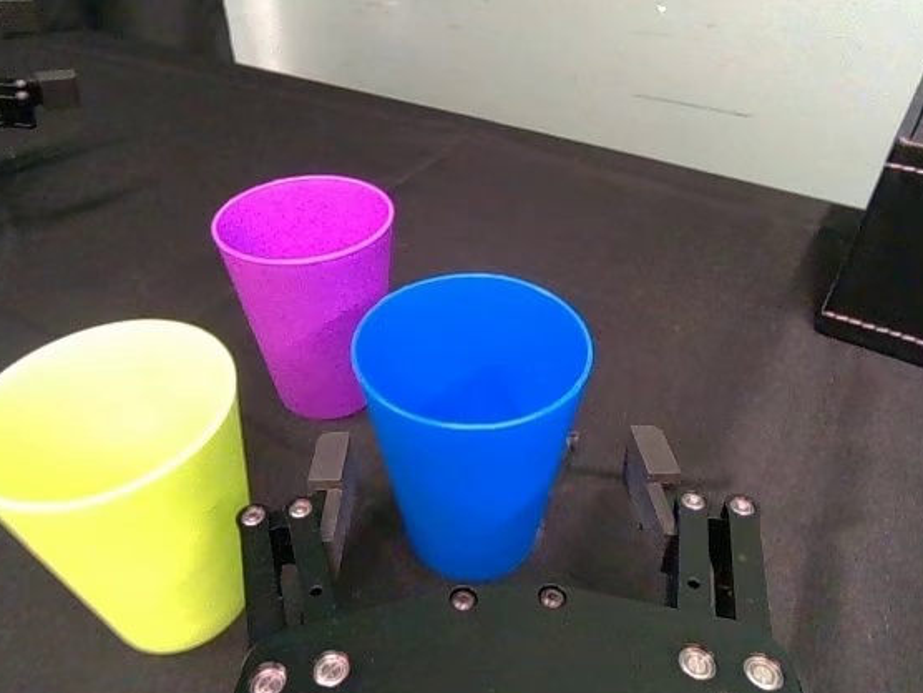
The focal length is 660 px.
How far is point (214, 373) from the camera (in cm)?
17.3
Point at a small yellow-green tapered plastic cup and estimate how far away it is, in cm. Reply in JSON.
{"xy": [100, 446], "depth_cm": 18.5}
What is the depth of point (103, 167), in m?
0.460
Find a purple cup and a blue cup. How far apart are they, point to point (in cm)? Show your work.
Purple cup: pixel (302, 243), depth ≈ 26.6 cm
Blue cup: pixel (472, 364), depth ≈ 21.6 cm
Gap in the image plane ≈ 8.1 cm
Depth gap = 26.6 − 21.6 = 5.0 cm
Total distance = √(gap in the image plane² + depth gap²) = √(8.1² + 5.0²) = 9.5 cm
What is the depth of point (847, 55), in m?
0.581
